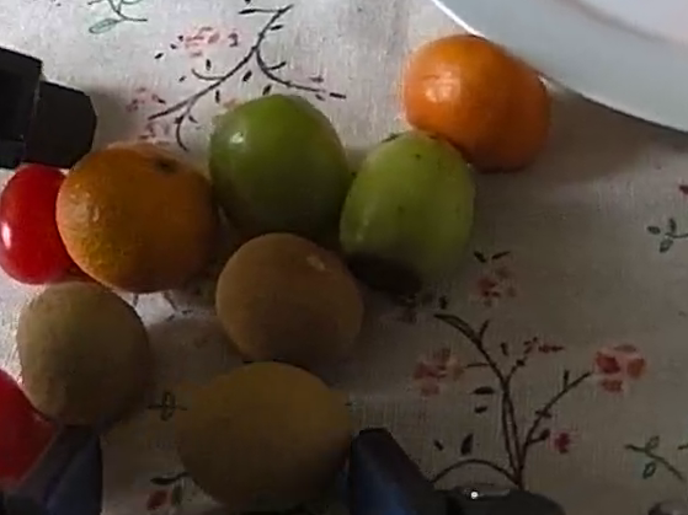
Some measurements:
(1) Of the green fruit near (412, 203) or the brownish kiwi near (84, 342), which one would someone be wrong to call the one on the right in this photo?
A. the brownish kiwi
B. the green fruit
Solution: A.
(2) From the camera's view, which of left or right makes the statement 'the green fruit near (412, 203) lies to the ___ of the brownish kiwi' true?
A. left
B. right
Solution: B.
(3) If you convert top-origin pixel y to y-up coordinates using y' = height - y, which has the larger y', the brownish kiwi or the green fruit near (412, 203)?
A. the brownish kiwi
B. the green fruit
Solution: B.
